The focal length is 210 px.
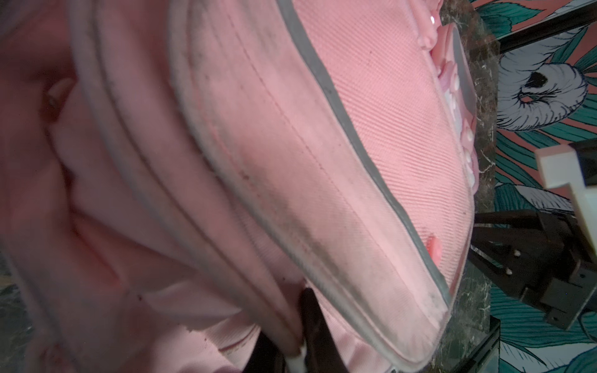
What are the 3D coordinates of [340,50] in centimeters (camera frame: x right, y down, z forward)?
(2.0, -4.9, 8.4)

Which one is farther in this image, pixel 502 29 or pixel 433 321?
pixel 502 29

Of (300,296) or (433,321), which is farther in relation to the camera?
(433,321)

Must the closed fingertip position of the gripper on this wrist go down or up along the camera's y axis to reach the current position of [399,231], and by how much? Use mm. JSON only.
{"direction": "up", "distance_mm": 28}

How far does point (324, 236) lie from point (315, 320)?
0.087ft

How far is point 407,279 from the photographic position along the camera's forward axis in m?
0.105

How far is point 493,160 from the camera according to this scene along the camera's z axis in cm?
54.0

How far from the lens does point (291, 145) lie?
70mm

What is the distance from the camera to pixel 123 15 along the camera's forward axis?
0.180 ft

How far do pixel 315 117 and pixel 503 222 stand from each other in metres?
0.281

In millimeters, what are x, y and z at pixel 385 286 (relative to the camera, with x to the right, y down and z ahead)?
(43, 45, 96)

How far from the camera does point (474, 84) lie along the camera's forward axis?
1.496ft

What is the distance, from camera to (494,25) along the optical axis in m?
0.544

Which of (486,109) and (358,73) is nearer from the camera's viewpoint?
(358,73)

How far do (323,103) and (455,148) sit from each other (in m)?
0.119

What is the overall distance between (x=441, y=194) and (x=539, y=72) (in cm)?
74.8

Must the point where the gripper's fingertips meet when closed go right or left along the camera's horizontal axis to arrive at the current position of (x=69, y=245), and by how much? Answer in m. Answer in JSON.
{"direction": "left", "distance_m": 0.072}

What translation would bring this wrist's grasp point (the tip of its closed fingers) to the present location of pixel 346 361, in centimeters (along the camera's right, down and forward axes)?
(3.0, 3.8, 1.5)

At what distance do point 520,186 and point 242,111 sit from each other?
80.7cm

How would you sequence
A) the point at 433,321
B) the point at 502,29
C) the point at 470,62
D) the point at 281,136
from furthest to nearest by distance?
the point at 502,29
the point at 470,62
the point at 433,321
the point at 281,136

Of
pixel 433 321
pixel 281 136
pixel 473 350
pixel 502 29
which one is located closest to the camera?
pixel 281 136

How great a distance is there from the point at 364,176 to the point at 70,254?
0.107 metres

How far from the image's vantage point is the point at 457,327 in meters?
0.424

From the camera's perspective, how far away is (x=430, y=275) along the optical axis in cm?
11.6

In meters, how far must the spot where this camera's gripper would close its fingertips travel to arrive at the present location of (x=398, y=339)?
0.057

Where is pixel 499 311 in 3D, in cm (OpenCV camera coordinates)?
(58.3, 34.4, 58.6)

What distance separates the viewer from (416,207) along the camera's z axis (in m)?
0.111
